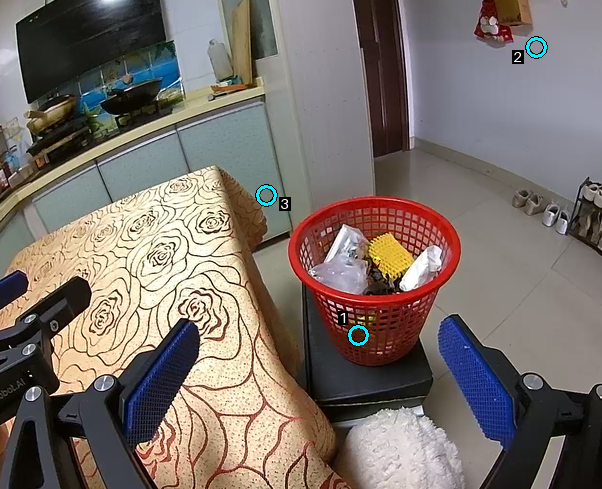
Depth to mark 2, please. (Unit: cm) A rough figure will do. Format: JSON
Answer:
{"answer_cm": 97}
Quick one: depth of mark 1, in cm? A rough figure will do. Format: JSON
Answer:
{"answer_cm": 34}
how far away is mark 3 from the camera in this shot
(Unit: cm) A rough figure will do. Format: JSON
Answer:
{"answer_cm": 136}
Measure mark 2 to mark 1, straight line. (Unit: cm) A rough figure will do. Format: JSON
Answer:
{"answer_cm": 183}
